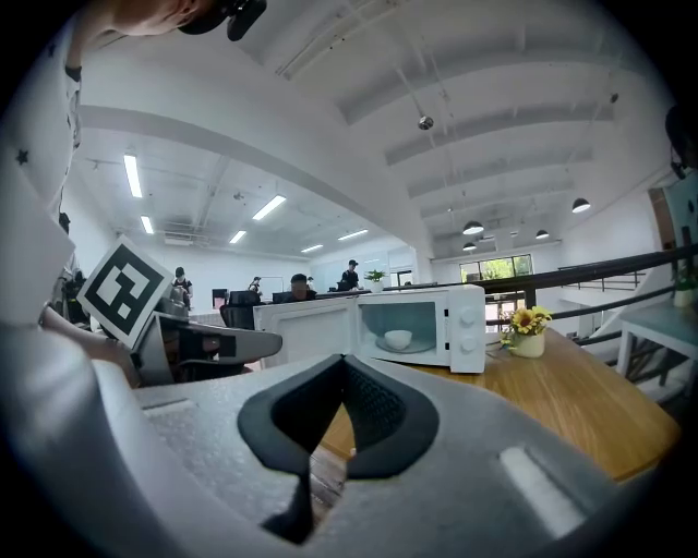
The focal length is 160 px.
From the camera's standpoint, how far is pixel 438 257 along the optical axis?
5621 millimetres

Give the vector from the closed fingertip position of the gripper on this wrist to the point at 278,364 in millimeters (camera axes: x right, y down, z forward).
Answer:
(-171, 177, 274)

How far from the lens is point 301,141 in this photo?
138.3 cm

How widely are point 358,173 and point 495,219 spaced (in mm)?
5474

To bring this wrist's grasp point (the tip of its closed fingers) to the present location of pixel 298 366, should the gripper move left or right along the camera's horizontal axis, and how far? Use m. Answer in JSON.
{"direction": "left", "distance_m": 0.020}

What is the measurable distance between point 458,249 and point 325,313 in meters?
6.423

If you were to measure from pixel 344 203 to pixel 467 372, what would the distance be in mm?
2159

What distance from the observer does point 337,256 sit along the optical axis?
6121mm

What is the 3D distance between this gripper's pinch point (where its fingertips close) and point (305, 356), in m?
0.402

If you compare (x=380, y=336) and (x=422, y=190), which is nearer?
(x=380, y=336)

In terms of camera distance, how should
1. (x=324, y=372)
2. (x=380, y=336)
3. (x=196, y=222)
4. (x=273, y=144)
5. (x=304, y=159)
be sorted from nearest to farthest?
1. (x=324, y=372)
2. (x=380, y=336)
3. (x=273, y=144)
4. (x=304, y=159)
5. (x=196, y=222)

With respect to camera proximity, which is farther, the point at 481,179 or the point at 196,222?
the point at 196,222

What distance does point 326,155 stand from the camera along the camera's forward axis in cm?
168.2

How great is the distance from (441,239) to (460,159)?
3358 mm

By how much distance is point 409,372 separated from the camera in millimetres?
78

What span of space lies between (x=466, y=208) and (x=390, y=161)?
2.942 meters

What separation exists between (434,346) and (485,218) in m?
6.345

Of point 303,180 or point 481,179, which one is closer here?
point 303,180

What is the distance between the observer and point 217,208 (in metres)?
3.585

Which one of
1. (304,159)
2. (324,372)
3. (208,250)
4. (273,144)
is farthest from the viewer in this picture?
(208,250)

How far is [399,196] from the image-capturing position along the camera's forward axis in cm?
354.7

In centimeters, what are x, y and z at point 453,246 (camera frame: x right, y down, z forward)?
(390.4, -108.4, 543.2)

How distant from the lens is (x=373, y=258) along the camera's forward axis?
18.623ft

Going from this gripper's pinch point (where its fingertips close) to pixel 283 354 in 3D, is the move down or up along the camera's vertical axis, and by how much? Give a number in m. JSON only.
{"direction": "down", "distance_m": 0.155}

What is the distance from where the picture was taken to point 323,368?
83 mm

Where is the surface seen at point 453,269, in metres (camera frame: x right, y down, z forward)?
(3.826, -0.233, 5.367)

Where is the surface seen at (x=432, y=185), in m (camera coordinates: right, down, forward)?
(2.180, -2.318, 3.644)
